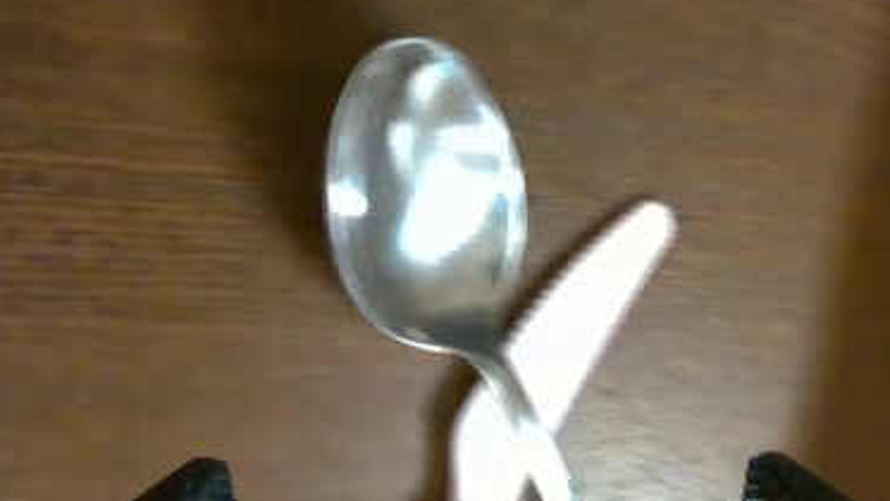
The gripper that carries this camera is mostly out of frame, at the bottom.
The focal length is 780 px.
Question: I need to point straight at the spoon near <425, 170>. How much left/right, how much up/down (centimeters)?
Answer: 1.1 cm left, then 2.0 cm up

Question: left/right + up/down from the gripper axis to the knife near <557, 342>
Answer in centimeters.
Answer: 1.5 cm right, then 2.7 cm down

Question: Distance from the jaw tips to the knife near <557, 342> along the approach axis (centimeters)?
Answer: Roughly 7.2 cm

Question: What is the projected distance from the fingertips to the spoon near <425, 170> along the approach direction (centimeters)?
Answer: Roughly 5.8 cm

